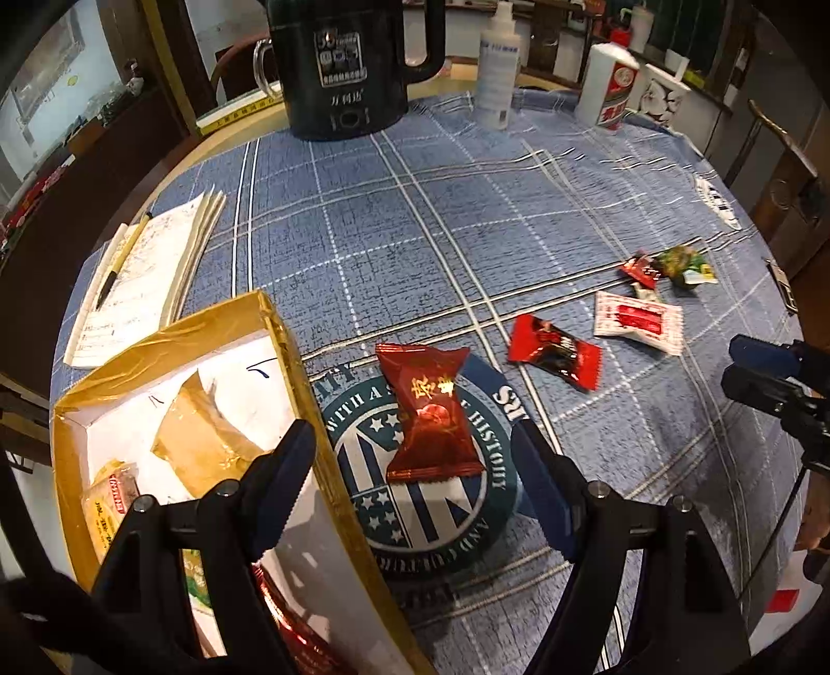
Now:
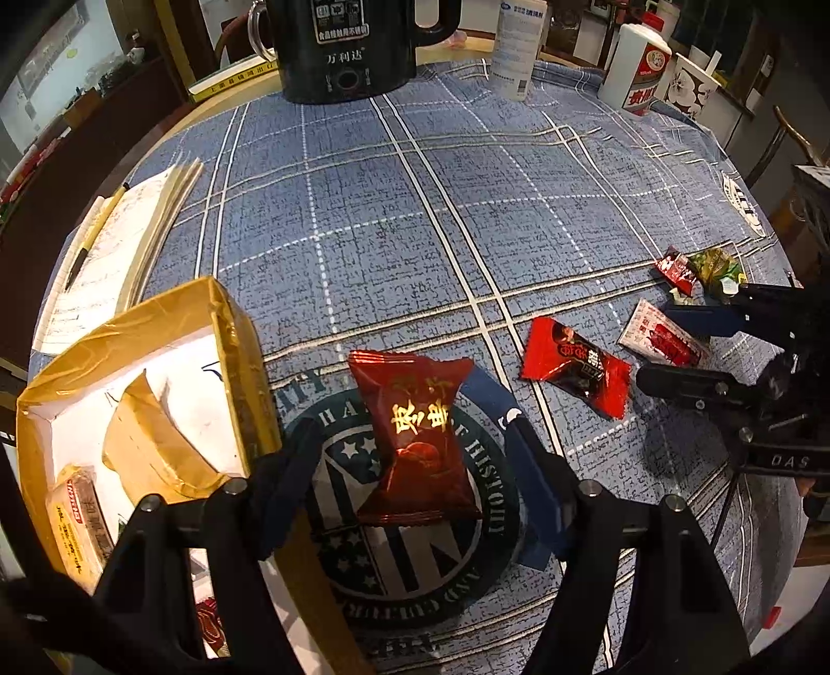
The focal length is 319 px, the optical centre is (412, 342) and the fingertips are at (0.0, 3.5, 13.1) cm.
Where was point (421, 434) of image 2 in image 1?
[434, 399]
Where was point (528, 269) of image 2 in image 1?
[511, 277]
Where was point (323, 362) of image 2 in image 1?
[352, 358]
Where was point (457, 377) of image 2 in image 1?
[458, 362]
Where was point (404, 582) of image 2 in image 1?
[426, 534]
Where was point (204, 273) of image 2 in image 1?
[240, 291]
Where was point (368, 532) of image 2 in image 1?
[394, 490]
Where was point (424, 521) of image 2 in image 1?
[439, 476]
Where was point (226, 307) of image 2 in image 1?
[276, 315]
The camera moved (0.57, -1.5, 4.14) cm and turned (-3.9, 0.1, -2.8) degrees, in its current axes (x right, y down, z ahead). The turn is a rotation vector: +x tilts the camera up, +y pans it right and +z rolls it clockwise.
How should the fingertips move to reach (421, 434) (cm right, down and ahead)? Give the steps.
In image 1: (434, 399)
Lens distortion: small
Without the rotation = (434, 399) rotated by (3.9, -0.1, 2.8) degrees = (431, 378)
Parallax in y = 378 - 434 = -56 px
Pixels from centre = 378 - 342 = 36 px
Depth = (focal length × move down - pixels from centre × move ahead) / parallax = (319 × (-1.5) - 36 × 4.14) / (-56) = (-478.5 - 149.04) / (-56) = -627.54 / (-56) = 11.2 cm
Right of the camera = (x - centre x) × depth / focal length = (421 - 412) × 11.2 / 319 = 0.3 cm
Down from the camera = (y - centre y) × depth / focal length = (434 - 342) × 11.2 / 319 = 3.2 cm
Offset = (right, down, depth) - fingertips = (0.3, 3.2, 11.2) - (0.0, 3.5, 13.1) = (0.3, -0.3, -1.9) cm
Would the fingertips close on that exact spot? yes
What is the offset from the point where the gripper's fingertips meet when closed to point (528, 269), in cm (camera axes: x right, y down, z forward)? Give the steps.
In image 1: (511, 277)
Lens distortion: too large to triangulate
Estimated depth ≈ 17.2 cm
Right of the camera ≈ 6.7 cm
Down from the camera ≈ -4.2 cm
Offset = (right, down, depth) - fingertips = (6.7, -4.2, 17.2) - (0.0, 3.5, 13.1) = (6.7, -7.7, 4.1) cm
Would the fingertips close on that exact spot? no
